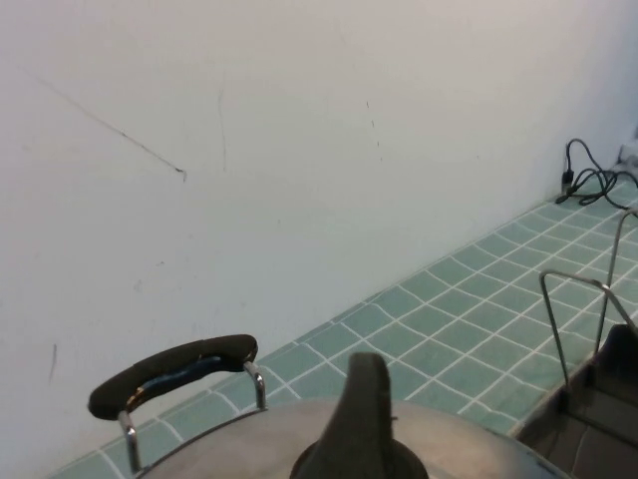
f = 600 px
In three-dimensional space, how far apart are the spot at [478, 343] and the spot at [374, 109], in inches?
That's roughly 10.0 inches.

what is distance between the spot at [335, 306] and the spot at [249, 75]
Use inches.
Roughly 10.2 inches in a straight line.

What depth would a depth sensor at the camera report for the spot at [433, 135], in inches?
25.2 inches from the camera.

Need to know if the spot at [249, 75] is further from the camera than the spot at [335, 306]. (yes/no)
No.

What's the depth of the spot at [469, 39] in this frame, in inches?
Looks like 24.9 inches.

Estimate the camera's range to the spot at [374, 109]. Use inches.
22.2 inches.

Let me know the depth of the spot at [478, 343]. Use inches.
23.9 inches.

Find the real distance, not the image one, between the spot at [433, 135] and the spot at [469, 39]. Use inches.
Somewhere around 4.1 inches.

